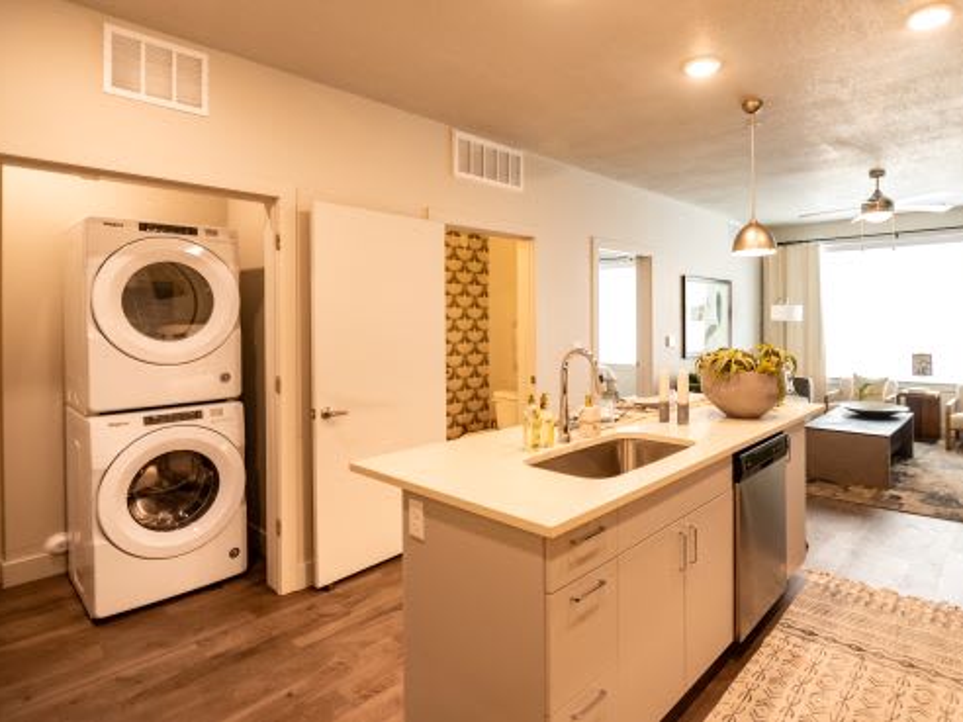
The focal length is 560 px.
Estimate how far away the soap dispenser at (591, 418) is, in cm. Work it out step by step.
Edges: (589, 394), (589, 436)
Real size ≈ 16.9 cm
Size in the image = 436 - 394 = 42 px
Distance = focal length * real size / size in the image = 560 * 16.9 / 42 = 225.3 cm
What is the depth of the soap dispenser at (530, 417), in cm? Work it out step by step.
Edges: (531, 376), (531, 450)
Real size ≈ 27.7 cm
Size in the image = 450 - 376 = 74 px
Distance = focal length * real size / size in the image = 560 * 27.7 / 74 = 209.6 cm
